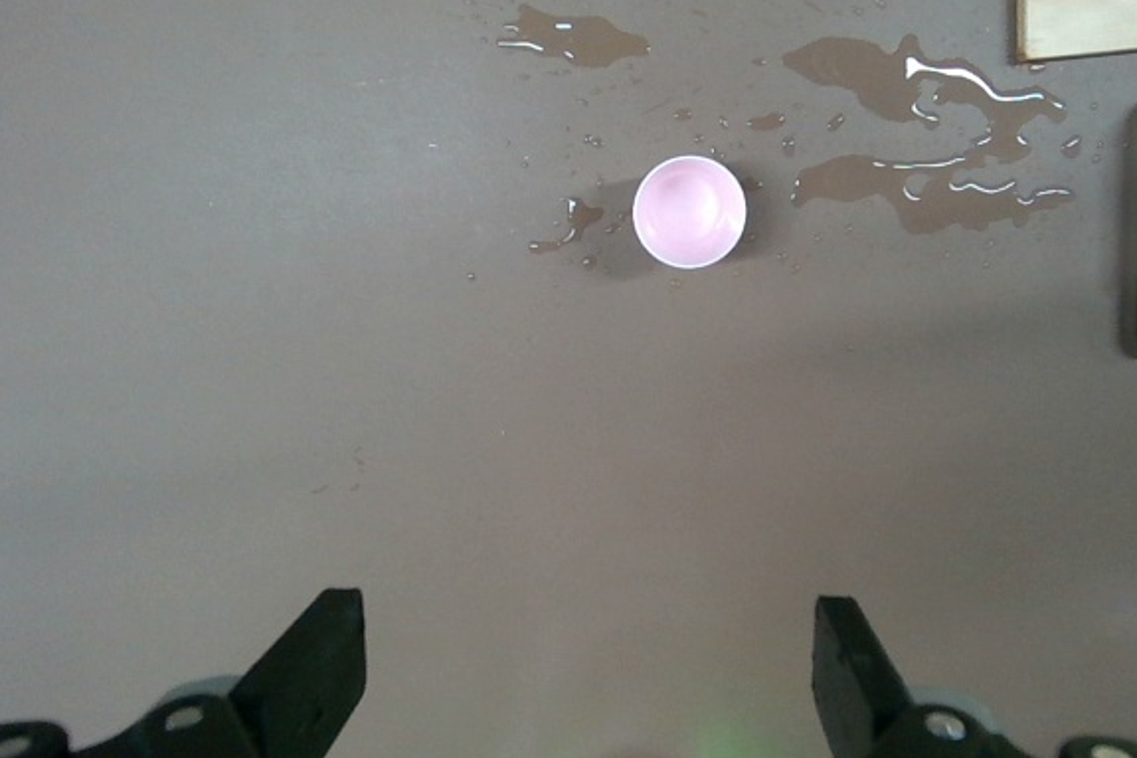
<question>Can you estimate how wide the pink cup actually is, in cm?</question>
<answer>8.3 cm.</answer>
